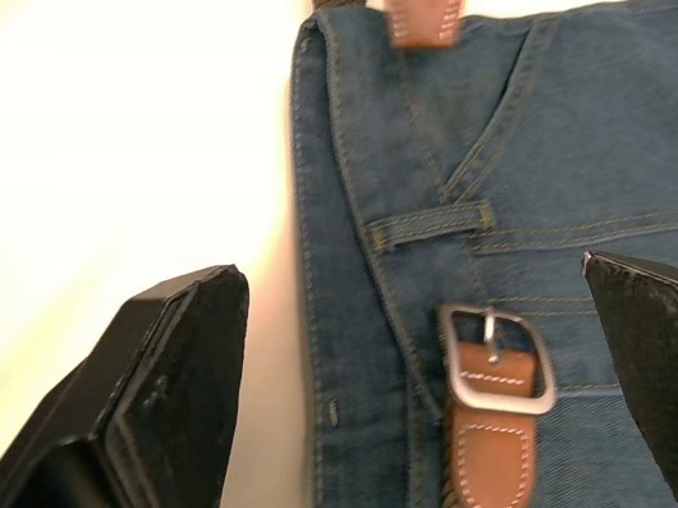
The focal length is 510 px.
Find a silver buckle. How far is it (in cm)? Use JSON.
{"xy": [473, 398], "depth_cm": 13.8}
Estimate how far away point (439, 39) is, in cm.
19.3
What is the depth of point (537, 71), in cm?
23.1
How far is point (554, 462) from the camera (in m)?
0.161
